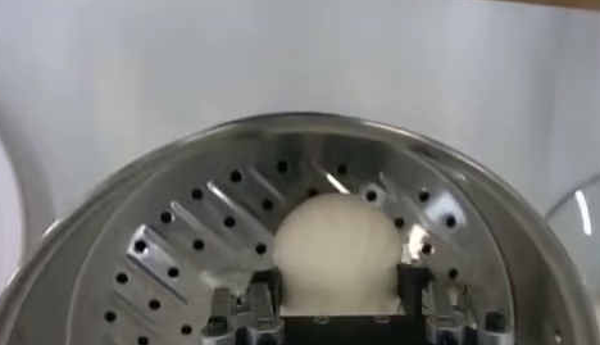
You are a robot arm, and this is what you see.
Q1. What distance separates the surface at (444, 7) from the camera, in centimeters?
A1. approximately 39.0 cm

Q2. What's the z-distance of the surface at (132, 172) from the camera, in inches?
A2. approximately 6.8 in

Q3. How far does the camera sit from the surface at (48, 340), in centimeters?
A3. approximately 22.8 cm

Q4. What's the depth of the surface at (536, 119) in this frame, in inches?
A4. approximately 15.9 in

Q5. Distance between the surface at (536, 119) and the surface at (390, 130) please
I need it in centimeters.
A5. approximately 30.3 cm

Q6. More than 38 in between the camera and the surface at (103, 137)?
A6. no

